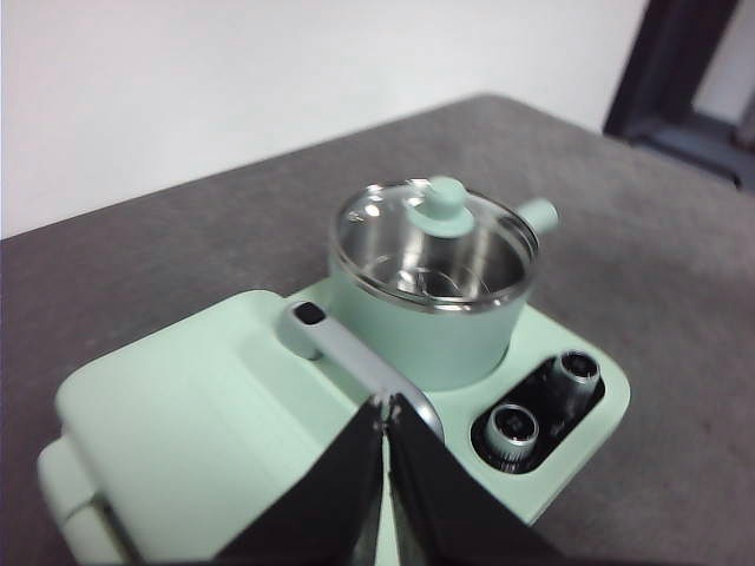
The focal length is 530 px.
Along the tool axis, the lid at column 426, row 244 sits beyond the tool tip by 13.6 inches.
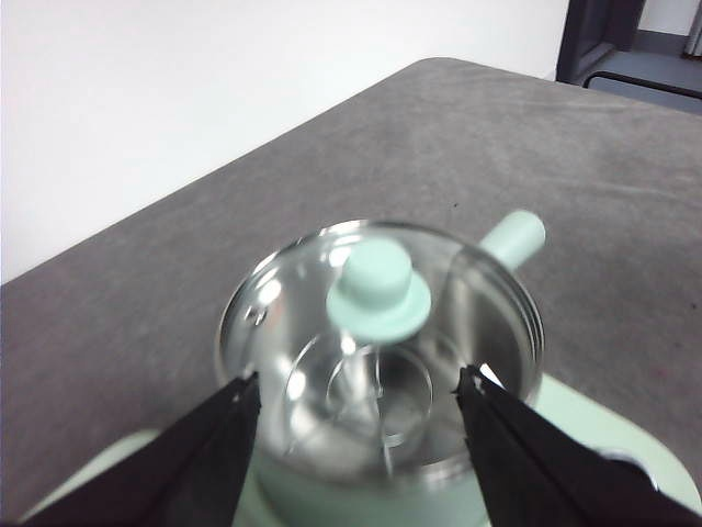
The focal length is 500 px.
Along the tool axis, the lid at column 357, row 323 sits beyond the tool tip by 3.9 inches.
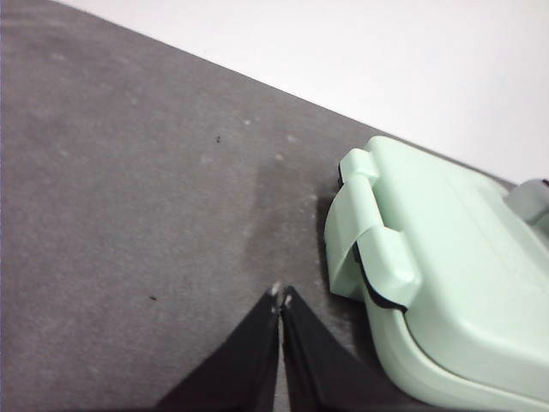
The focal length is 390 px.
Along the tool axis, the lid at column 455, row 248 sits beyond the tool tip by 5.1 inches.
